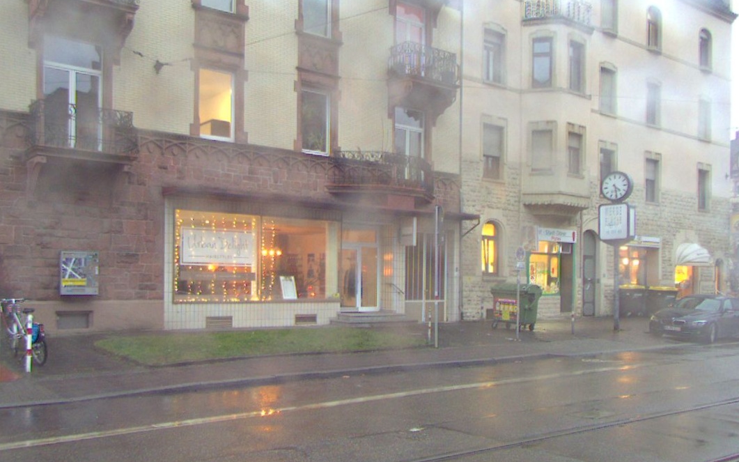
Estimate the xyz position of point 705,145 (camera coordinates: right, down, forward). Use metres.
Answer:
(17.22, -4.17, 38.49)

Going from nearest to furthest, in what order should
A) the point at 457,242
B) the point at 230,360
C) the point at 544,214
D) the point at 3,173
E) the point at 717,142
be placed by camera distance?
the point at 230,360, the point at 3,173, the point at 457,242, the point at 544,214, the point at 717,142

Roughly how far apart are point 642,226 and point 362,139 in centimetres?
1744

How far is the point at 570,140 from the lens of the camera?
1129 inches

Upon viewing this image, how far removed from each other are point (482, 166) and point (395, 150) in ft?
18.0

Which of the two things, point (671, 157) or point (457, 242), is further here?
point (671, 157)

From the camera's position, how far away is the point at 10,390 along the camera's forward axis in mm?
10226

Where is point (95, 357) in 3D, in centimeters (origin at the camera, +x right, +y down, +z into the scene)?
(-475, 209, 1131)

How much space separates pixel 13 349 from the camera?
38.2ft

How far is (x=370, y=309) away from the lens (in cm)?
2170

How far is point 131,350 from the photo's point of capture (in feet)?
38.6

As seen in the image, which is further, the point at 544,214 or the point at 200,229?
the point at 544,214

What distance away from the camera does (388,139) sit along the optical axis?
23.2 m

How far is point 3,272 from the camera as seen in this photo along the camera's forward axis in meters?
12.6

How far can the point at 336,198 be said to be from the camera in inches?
808

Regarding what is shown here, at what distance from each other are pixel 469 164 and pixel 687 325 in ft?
28.8

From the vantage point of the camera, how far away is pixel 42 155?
1565cm

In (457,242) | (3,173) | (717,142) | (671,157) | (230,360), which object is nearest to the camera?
(230,360)

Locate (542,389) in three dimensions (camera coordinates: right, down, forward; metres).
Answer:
(2.44, 2.18, 10.06)

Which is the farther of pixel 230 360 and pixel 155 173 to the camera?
pixel 155 173

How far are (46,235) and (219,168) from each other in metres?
5.12

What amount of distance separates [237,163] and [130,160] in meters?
3.16

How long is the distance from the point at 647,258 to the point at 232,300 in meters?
23.2
